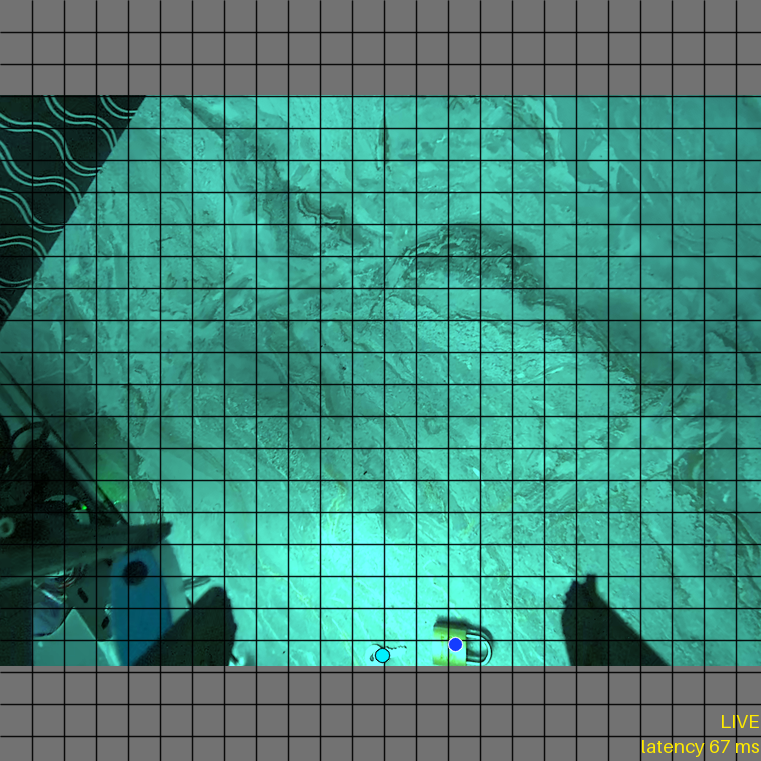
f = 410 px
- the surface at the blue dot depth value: 28.9 cm
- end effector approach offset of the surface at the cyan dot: 12.7 cm
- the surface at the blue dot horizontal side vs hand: right
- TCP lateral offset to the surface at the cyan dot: left by 0.9 cm
